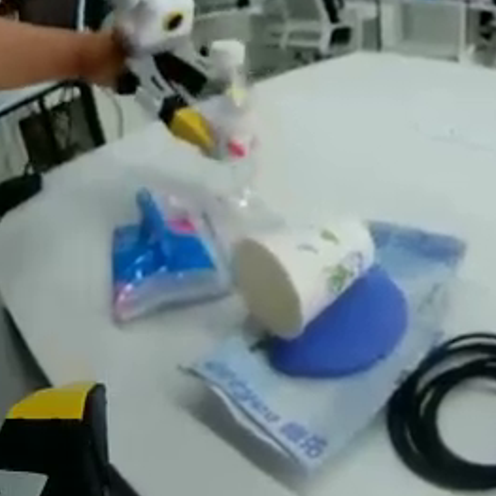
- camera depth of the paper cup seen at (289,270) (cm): 23.2
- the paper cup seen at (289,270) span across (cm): 5.8
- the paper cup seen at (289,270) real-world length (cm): 8.8
